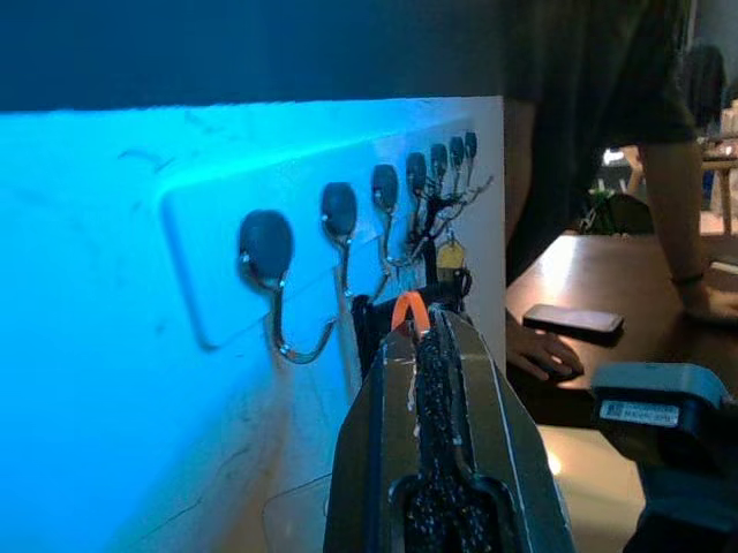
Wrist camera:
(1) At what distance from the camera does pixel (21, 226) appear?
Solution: That's 7.6 centimetres.
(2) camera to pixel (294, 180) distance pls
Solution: Around 13.8 centimetres.
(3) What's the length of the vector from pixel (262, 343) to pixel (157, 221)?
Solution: I'd say 4.6 centimetres.
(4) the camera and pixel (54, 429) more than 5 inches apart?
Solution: No.
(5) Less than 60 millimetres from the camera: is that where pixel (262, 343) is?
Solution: No.
